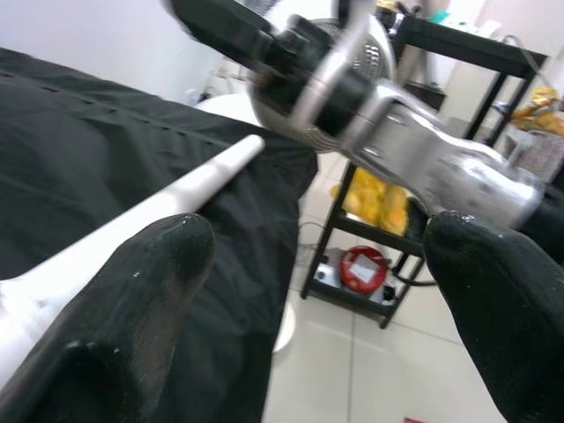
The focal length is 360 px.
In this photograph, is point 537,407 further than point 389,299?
No

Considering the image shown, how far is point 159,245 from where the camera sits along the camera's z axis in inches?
2.98

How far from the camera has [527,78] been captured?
2.989ft

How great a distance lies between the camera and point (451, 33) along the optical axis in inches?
34.70

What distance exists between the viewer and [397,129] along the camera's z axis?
0.22 meters

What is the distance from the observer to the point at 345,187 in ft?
3.43

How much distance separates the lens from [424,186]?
225 millimetres

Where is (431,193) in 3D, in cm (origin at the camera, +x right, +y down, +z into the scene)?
(9.3, -1.1, 22.6)

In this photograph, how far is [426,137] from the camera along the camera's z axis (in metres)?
0.21

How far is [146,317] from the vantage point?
6.2 cm

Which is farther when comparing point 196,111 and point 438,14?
point 438,14

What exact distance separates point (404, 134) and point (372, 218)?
3.058 ft

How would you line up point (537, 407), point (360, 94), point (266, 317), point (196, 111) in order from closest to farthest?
point (537, 407)
point (360, 94)
point (266, 317)
point (196, 111)

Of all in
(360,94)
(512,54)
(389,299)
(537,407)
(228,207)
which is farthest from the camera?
(389,299)

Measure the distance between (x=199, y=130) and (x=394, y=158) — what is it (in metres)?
0.39

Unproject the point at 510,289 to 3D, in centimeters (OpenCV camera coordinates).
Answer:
(4.4, 1.5, 6.9)

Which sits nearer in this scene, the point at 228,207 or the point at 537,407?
the point at 537,407

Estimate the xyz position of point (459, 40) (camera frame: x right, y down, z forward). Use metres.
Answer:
(0.438, -0.429, 0.885)

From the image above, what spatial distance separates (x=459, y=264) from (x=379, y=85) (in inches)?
6.12

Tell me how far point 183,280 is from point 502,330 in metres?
0.07

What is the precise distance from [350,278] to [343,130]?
1093 mm

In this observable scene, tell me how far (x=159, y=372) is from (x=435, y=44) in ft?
3.38

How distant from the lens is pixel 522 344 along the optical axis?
65 mm
